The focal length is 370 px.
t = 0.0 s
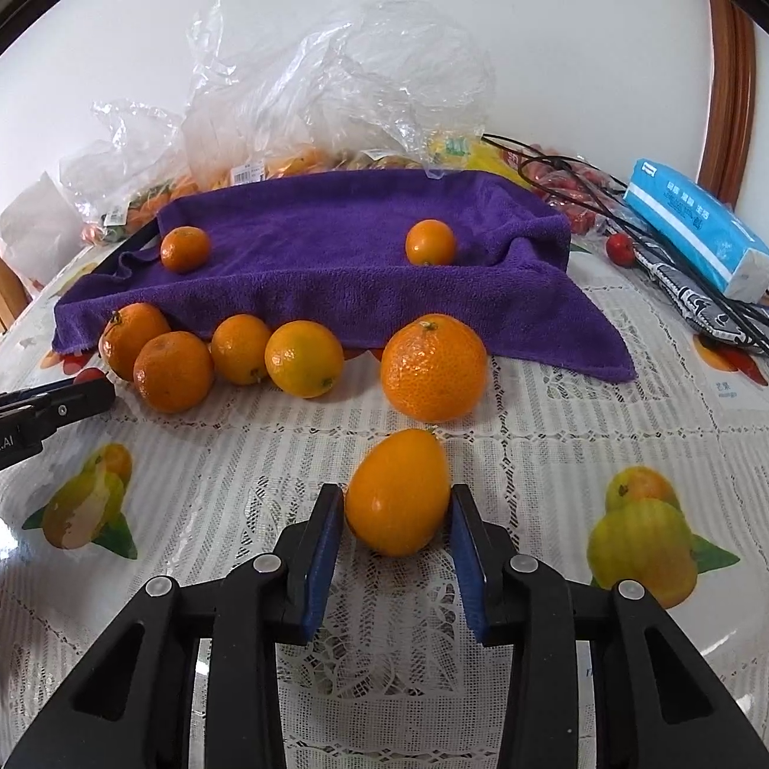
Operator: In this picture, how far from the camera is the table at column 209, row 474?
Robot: 13.5 centimeters.
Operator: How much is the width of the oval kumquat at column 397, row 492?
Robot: 3.1 centimeters.
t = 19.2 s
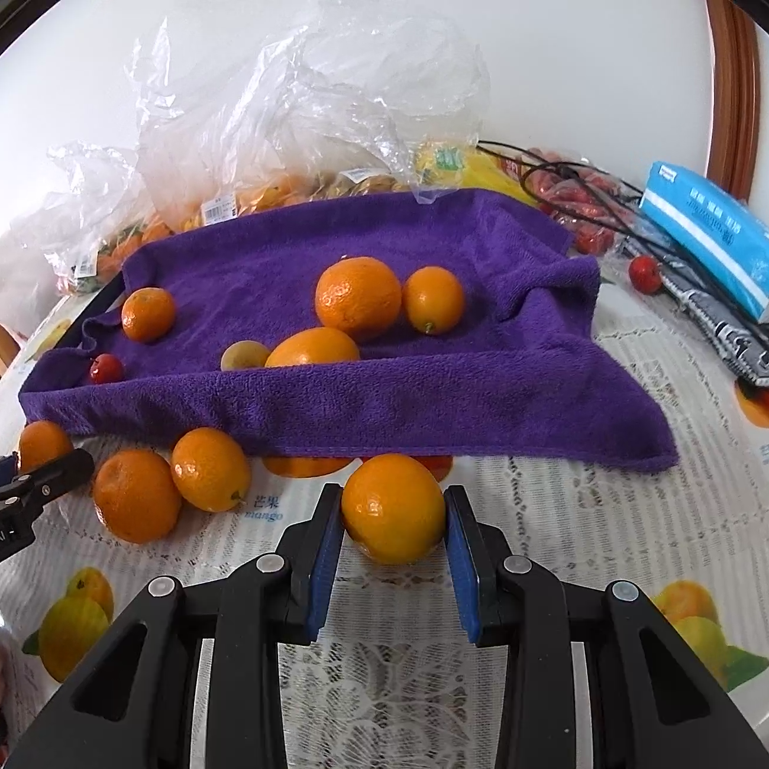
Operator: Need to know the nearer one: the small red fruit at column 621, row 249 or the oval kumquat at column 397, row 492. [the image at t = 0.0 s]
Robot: The oval kumquat.
